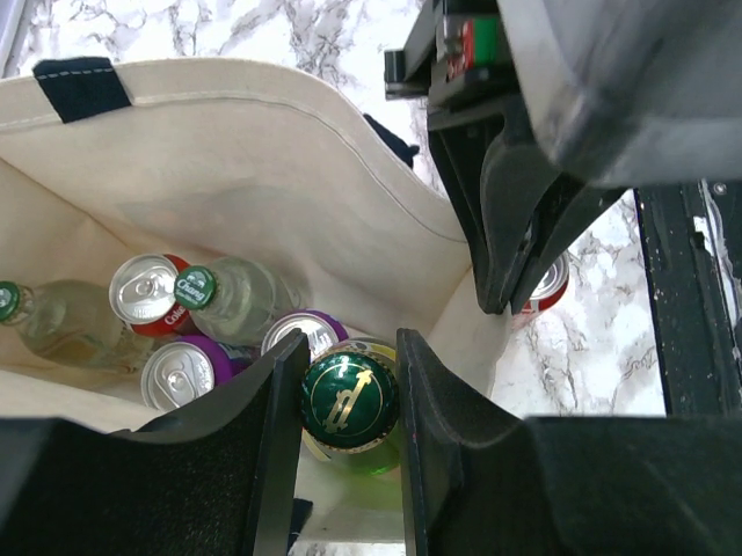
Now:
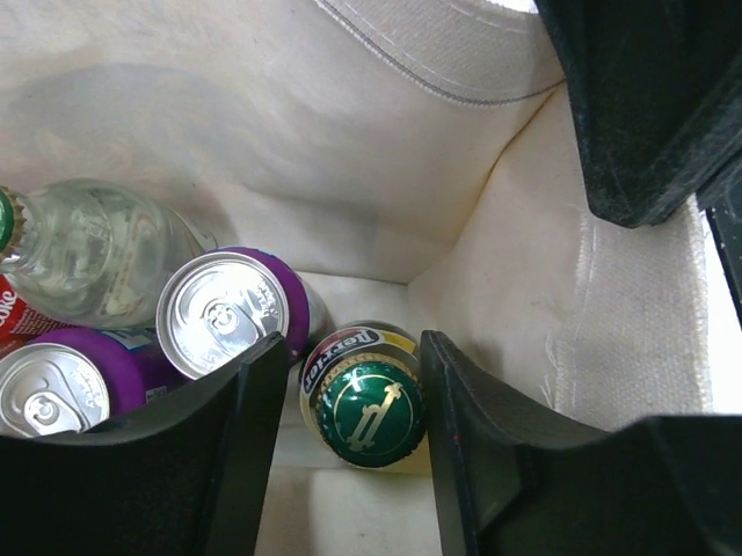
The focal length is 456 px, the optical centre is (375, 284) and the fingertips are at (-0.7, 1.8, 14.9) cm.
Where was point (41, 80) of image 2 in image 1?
[225, 190]
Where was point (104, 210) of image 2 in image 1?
[247, 276]
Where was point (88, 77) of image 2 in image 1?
[249, 189]
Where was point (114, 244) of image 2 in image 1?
[250, 298]
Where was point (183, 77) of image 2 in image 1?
[299, 197]
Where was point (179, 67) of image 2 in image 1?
[297, 192]
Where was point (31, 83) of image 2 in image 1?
[220, 191]
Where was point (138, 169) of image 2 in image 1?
[262, 246]
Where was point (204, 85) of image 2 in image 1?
[309, 203]
